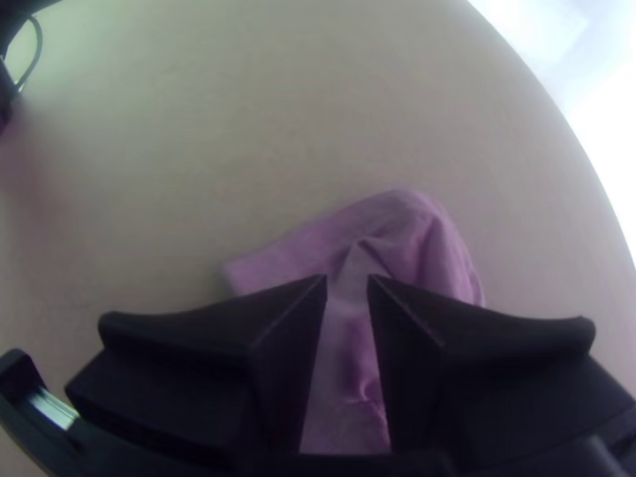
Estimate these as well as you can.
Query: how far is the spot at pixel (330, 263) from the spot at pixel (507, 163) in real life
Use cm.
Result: 19.5 cm
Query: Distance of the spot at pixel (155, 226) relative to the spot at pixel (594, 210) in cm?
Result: 41.2 cm
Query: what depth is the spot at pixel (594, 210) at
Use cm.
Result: 23.6 cm
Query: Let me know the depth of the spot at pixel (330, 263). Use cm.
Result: 14.7 cm
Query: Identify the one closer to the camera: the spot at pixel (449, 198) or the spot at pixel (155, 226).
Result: the spot at pixel (155, 226)
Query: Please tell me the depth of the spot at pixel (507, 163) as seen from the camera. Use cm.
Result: 22.6 cm
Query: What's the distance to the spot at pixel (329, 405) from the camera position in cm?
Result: 12.2 cm
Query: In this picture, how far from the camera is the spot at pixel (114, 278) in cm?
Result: 14.2 cm
